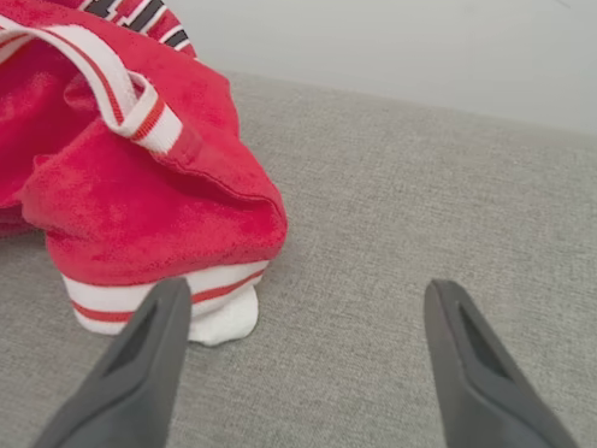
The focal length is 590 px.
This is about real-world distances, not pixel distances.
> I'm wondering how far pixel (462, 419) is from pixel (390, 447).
roughly 117 mm
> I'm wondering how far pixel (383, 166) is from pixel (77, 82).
roughly 166 mm
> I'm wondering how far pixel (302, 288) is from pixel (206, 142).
roughly 77 mm
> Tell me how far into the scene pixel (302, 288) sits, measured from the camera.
roughly 245 mm
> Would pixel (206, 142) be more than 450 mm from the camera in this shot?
no
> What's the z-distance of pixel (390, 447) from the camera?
roughly 196 mm
